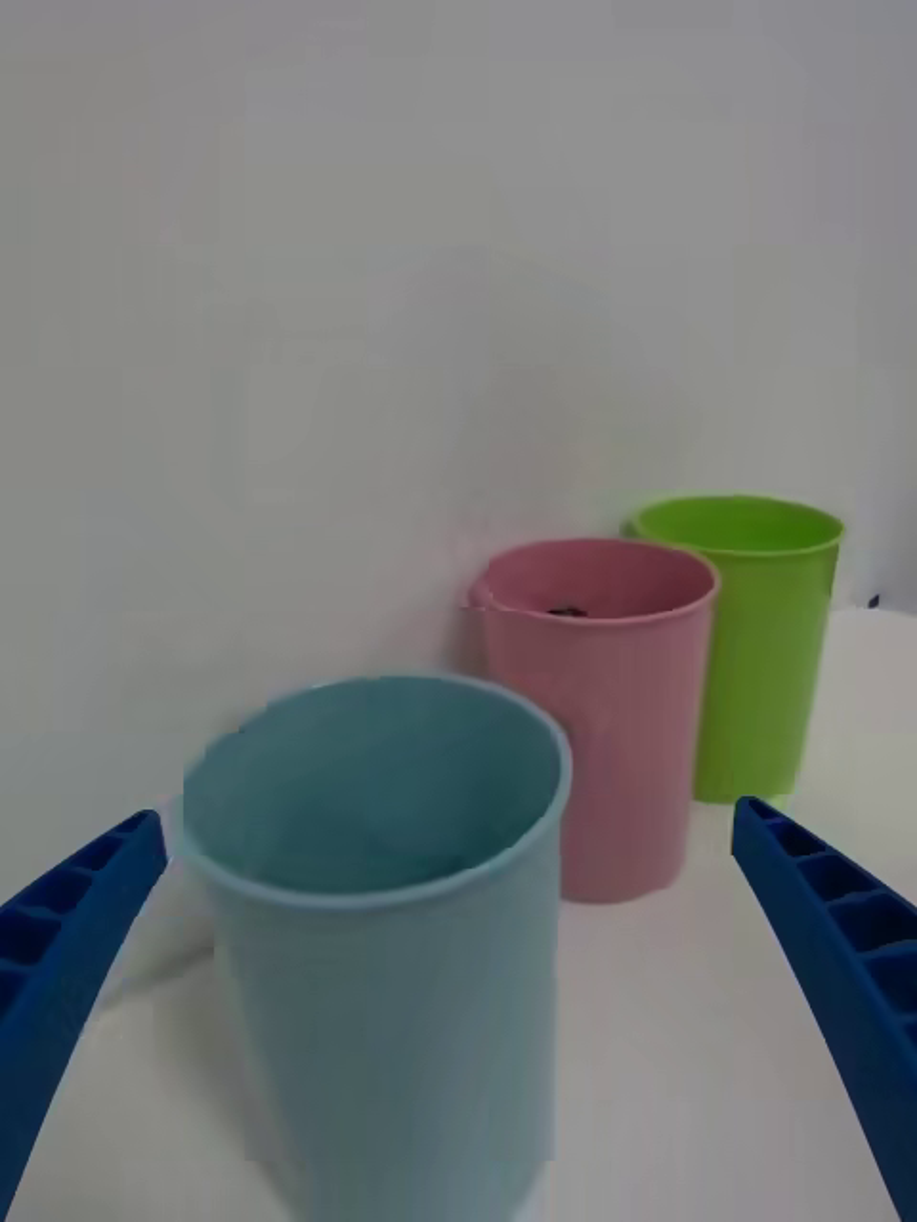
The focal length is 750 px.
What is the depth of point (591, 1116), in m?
0.396
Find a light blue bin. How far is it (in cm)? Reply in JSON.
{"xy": [386, 905], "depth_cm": 24.7}
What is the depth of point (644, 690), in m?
0.468
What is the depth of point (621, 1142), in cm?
38.3
